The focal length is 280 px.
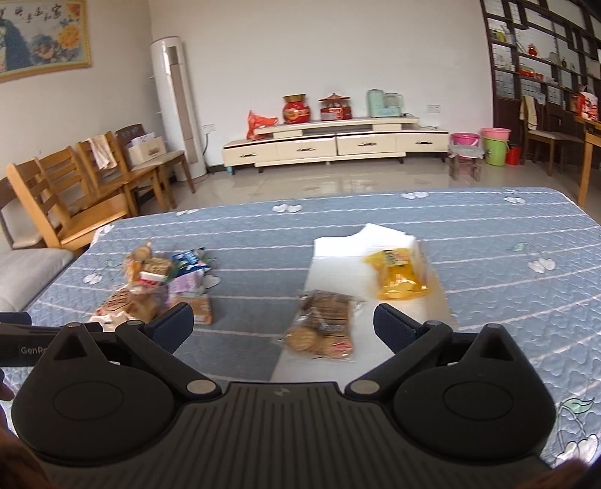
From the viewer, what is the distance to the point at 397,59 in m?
2.069

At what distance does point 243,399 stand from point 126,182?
1962 millimetres

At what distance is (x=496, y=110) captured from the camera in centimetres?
201.2

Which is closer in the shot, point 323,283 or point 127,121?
point 323,283

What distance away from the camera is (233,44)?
2.267 m

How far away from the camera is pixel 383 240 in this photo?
39.0cm

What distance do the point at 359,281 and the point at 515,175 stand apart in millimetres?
2473

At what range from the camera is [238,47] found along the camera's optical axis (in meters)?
2.278

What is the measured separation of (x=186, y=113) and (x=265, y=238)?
254.2cm

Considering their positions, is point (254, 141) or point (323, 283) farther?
point (254, 141)

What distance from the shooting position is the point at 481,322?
0.257 metres

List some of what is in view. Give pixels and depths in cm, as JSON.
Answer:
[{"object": "biscuit bag", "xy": [325, 325], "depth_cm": 25.8}, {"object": "yellow packet", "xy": [398, 273], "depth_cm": 30.2}, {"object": "cream TV cabinet", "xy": [334, 145], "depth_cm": 235.2}, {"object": "lid", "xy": [338, 263], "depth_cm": 40.3}]

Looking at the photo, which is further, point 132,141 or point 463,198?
point 132,141

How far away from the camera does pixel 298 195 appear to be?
201.0cm

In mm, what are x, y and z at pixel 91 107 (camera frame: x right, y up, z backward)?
(-1552, 1052, -1727)

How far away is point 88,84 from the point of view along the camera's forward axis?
5.420ft

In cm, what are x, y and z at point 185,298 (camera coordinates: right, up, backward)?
(-12.4, -7.8, -34.3)

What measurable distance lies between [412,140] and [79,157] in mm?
2709
